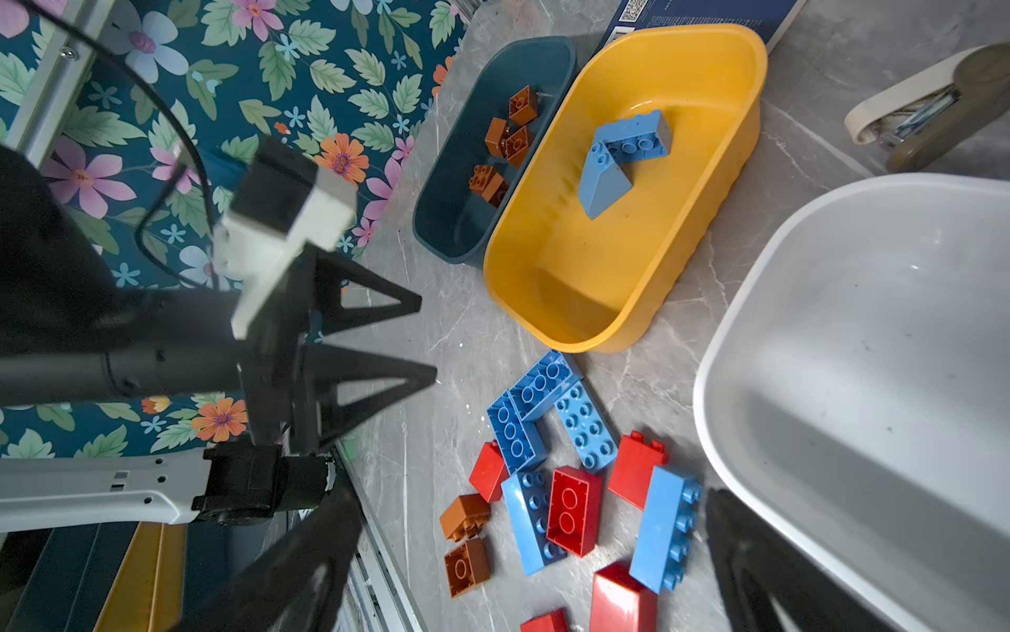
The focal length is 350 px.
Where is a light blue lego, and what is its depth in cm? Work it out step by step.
Position in the image: (675, 490)
Endpoints: (640, 524), (689, 536)
Size in pixels = √((689 - 640)² + (536 - 524)²) = 50 px
True size ≈ 3.3 cm
Depth = focal length × true size / size in pixels = 350 × 3.3 / 50 = 23.1 cm
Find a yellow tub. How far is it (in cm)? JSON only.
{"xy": [580, 275], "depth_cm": 33.5}
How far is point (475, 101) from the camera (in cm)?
43.9
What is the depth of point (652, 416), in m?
0.267
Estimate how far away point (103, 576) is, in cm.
55.2
